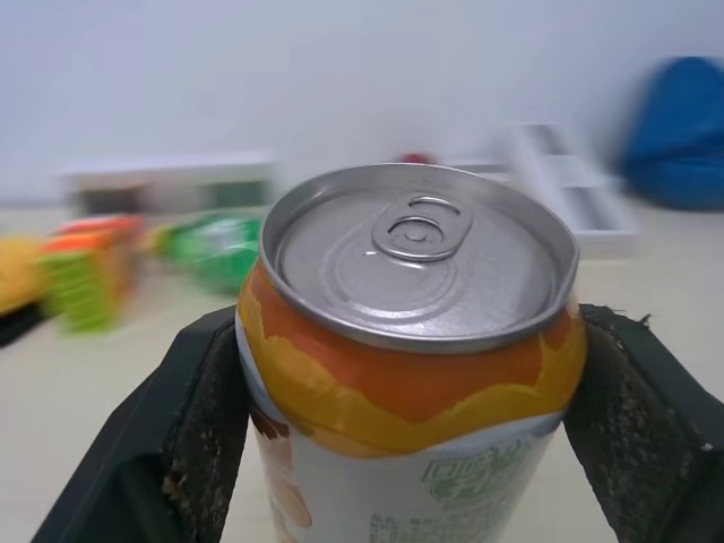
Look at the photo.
The actual distance between the surface at 468,373 and the surface at 502,146 is close to 535 mm.
The actual distance between the surface at 328,481 and the surface at 368,324 is close to 27 mm.
The actual distance between the surface at 367,170 and the surface at 232,380 is close to 51 mm.
